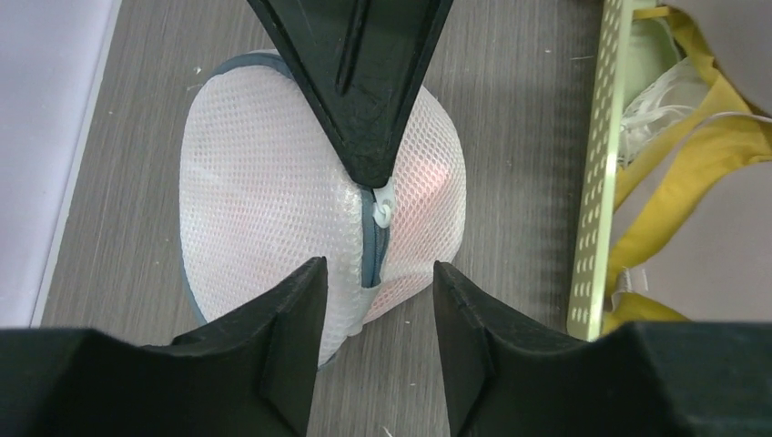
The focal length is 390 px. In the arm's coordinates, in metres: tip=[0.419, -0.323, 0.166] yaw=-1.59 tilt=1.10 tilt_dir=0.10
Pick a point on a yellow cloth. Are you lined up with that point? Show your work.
Yellow cloth: pixel (727, 146)
Where the gripper would land if lowered straight down: (381, 268)
Offset right in the picture ≈ 0.185 m
Offset up in the picture ≈ 0.078 m
Picture right, in the arm's axes = (cos(yaw), sin(yaw)) = (cos(-1.59), sin(-1.59)) = (-0.019, -1.000)
Picture up, in the arm's axes = (-sin(yaw), cos(yaw)) = (1.000, -0.019)
Move = offset right · picture right + offset up · picture up = 0.185 · (-0.019, -1.000) + 0.078 · (1.000, -0.019) = (0.074, -0.186) m
New position = tip + move = (0.419, -0.323) + (0.074, -0.186) = (0.493, -0.509) m
Length of the move = √(0.074² + (-0.186)²) = 0.200 m
Lined up (within 0.02 m)? 0.200 ≥ 0.02, so no
